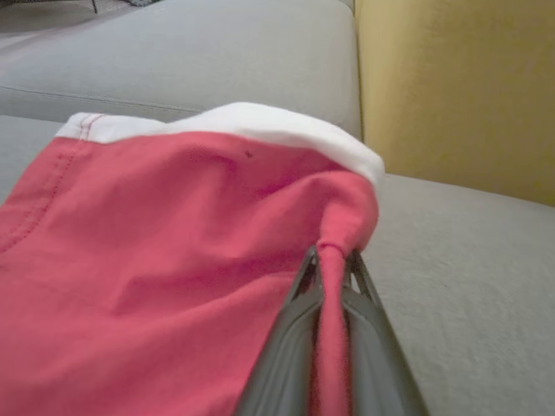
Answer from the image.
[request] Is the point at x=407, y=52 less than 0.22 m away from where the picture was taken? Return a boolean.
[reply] false
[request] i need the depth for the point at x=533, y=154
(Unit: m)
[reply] The point at x=533, y=154 sits about 0.334 m away.
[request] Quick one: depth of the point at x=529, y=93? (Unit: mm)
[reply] About 298 mm.
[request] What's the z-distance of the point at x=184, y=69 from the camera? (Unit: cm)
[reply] Roughly 50.2 cm from the viewpoint.
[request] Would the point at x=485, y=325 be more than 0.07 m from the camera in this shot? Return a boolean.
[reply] true
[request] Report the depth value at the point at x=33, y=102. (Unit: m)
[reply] It's 0.488 m away.
